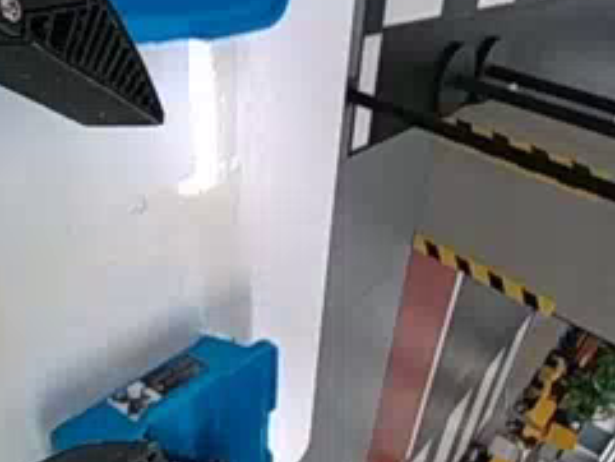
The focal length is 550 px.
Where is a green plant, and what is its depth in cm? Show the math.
Position in the image: (598, 381)
Edges: (582, 368), (614, 400)
Apparent span = √((614 − 582)² + (400 − 368)²) = 45 px
Actual span ≈ 84.4 cm
Distance from the camera = focal length × actual span / apparent span = 550 × 84.4 / 45 = 1031.6 cm
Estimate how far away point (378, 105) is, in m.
1.806
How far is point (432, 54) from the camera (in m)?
2.252
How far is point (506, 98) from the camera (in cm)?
233.6
